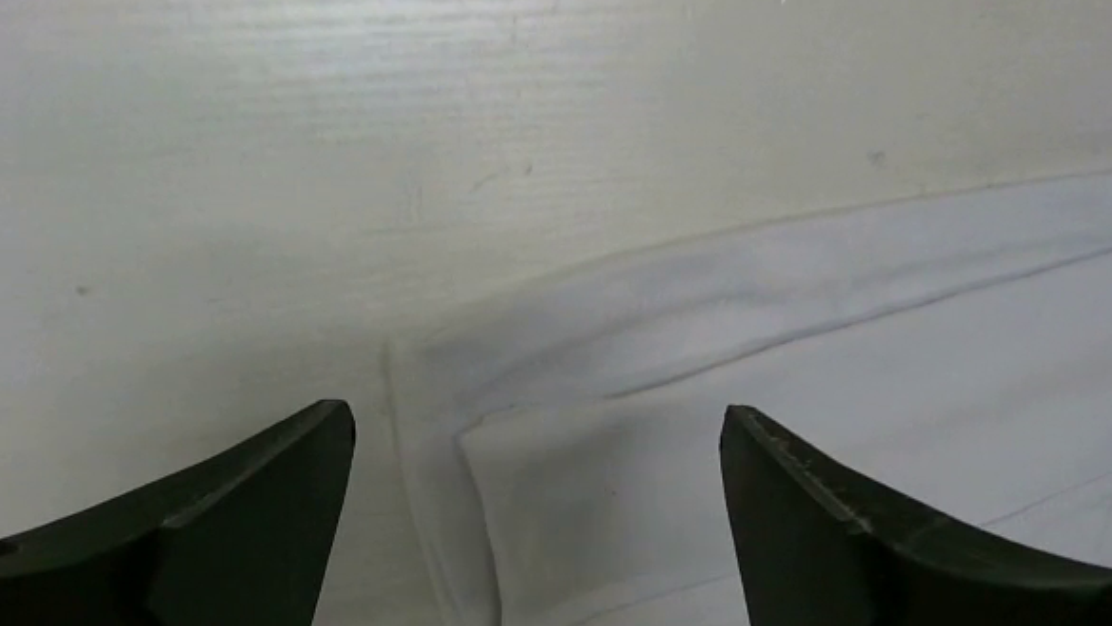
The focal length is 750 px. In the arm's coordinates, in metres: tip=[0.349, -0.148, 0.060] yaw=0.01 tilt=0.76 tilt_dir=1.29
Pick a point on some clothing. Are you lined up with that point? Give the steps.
Clothing: at (765, 368)
Spot straight below the gripper: (490, 368)
Error right in the image: about 0.081 m
Error up in the image: about -0.004 m
Image right, in the arm's axes = (cos(yaw), sin(yaw)) = (cos(0.01), sin(0.01)) = (1.000, 0.010)
Image up, in the arm's axes = (-sin(yaw), cos(yaw)) = (-0.010, 1.000)
Move = error right * image right + error up * image up = 0.081 * (1.000, 0.010) + (-0.004) * (-0.010, 1.000) = (0.081, -0.003) m
New position = tip + move = (0.349, -0.148) + (0.081, -0.003) = (0.430, -0.151) m
Distance to move = sqrt(0.081^2 + (-0.003)^2) = 0.081 m
Lined up (within 0.02 m)? 0.081 >= 0.02, so no
